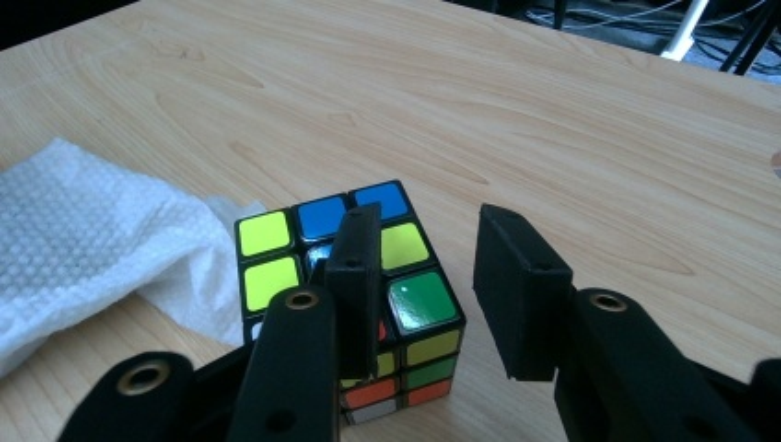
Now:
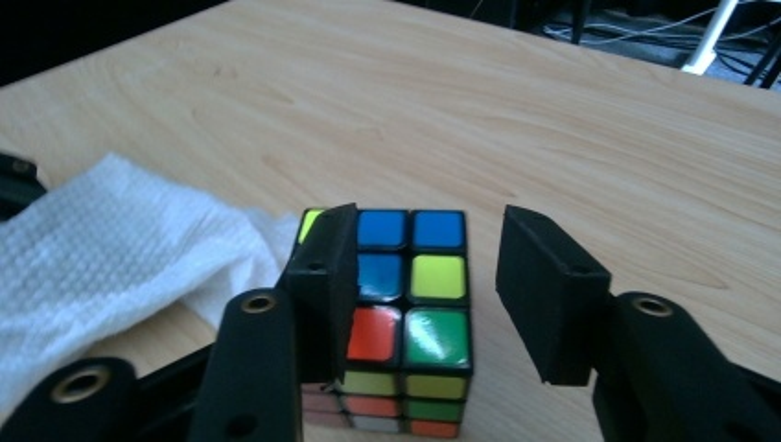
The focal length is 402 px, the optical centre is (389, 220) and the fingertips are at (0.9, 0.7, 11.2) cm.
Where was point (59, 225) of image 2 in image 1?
[1, 216]
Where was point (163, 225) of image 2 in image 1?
[116, 215]
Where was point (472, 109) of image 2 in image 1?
[447, 94]
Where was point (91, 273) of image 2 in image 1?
[35, 267]
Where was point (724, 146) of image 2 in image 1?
[697, 132]
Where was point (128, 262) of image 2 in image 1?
[77, 254]
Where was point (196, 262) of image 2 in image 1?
[152, 253]
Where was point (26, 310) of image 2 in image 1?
out of view
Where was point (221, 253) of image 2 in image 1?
[181, 243]
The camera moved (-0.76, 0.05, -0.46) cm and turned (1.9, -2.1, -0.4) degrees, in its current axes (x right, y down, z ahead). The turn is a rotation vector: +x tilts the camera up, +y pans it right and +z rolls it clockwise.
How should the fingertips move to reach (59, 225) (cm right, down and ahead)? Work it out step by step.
Match in image 1: (1, 216)
Lens distortion: small
With the camera's turn undone = (1, 216) rotated by (-1.9, 2.1, 0.4) degrees = (28, 227)
Shift in x = 28 − 59 = -31 px
Pixels from centre = 28 − 389 = -361 px
Depth = (focal length × move right − pixels from centre × move ahead) ÷ shift = (402 × (-0.76) − (-361) × (-0.46)) ÷ (-31) = (-305.52 − 166.06) ÷ (-31) = -471.58 ÷ (-31) = 15.2 cm
Right of the camera = (x − centre x) × depth ÷ focal length = (59 − 389) × 15.2 ÷ 402 = -12.5 cm
Down from the camera = (y − centre y) × depth ÷ focal length = (225 − 220) × 15.2 ÷ 402 = 0.2 cm
Offset = (right, down, depth) − fingertips = (-12.5, 0.2, 15.2) − (0.9, 0.7, 11.2) = (-13.4, -0.5, 4.0) cm
Would the fingertips close on that exact spot? no
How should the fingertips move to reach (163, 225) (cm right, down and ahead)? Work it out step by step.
Match in image 1: (116, 215)
Lens distortion: small
With the camera's turn undone = (116, 215) rotated by (-1.9, 2.1, 0.4) degrees = (137, 226)
Shift in x = 137 − 163 = -26 px
Pixels from centre = 137 − 389 = -252 px
Depth = (focal length × move right − pixels from centre × move ahead) ÷ shift = (402 × (-0.76) − (-252) × (-0.46)) ÷ (-26) = (-305.52 − 115.92) ÷ (-26) = -421.44 ÷ (-26) = 16.2 cm
Right of the camera = (x − centre x) × depth ÷ focal length = (163 − 389) × 16.2 ÷ 402 = -9.1 cm
Down from the camera = (y − centre y) × depth ÷ focal length = (225 − 220) × 16.2 ÷ 402 = 0.2 cm
Offset = (right, down, depth) − fingertips = (-9.1, 0.2, 16.2) − (0.9, 0.7, 11.2) = (-10.0, -0.5, 5.0) cm
Would the fingertips close on that exact spot? no
